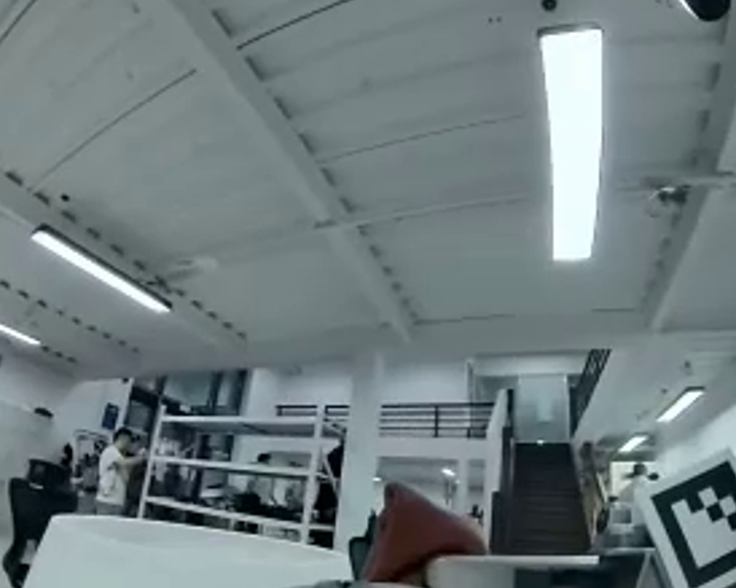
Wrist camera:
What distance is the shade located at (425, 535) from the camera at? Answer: About 223 millimeters.
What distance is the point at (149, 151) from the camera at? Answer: About 2203 millimeters.
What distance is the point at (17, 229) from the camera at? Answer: About 2728 millimeters.
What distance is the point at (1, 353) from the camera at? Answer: About 3954 millimeters.
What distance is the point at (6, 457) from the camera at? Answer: About 3649 millimeters.
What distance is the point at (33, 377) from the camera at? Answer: About 4174 millimeters.
